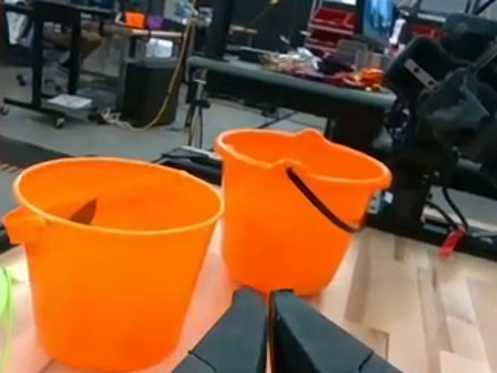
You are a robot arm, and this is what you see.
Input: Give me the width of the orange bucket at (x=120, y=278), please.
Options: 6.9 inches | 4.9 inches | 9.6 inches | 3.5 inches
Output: 4.9 inches
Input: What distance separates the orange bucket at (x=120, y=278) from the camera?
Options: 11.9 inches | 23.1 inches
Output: 11.9 inches
